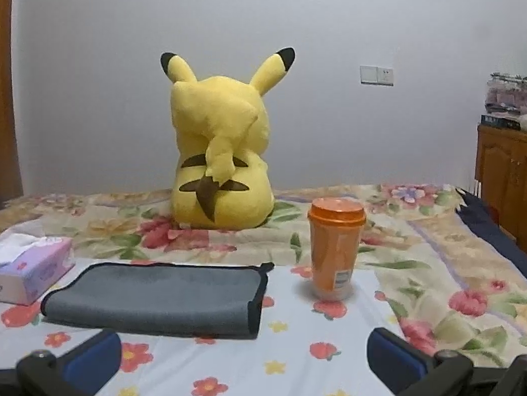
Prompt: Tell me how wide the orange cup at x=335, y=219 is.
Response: Approximately 6.4 centimeters.

